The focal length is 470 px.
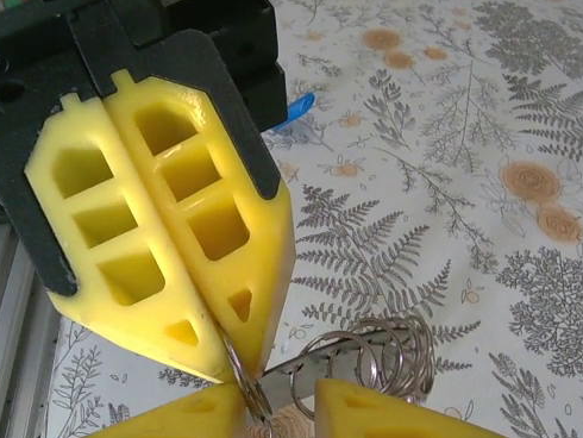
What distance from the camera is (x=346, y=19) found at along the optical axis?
1.630ft

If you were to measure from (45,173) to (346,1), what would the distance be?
1.659 ft

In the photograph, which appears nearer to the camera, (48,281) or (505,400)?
(48,281)

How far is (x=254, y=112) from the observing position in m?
0.150

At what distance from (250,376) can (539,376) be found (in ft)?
0.701

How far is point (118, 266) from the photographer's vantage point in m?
0.090

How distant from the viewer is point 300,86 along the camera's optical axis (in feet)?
1.365

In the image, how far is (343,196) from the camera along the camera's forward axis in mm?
328

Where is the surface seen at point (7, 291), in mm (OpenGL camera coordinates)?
(-175, -44, -277)

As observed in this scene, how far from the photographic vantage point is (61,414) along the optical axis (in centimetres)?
22.8

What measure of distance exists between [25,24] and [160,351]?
0.072 meters

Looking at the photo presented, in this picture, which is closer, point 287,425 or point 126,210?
point 126,210

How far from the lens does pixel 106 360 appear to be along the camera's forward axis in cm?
24.8

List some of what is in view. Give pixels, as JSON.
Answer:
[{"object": "held ring", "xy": [263, 402]}]

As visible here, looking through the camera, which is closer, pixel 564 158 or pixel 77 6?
pixel 77 6

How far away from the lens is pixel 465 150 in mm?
360

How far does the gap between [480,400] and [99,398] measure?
195 mm

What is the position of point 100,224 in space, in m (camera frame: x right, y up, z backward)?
(-0.039, -0.001, -0.092)
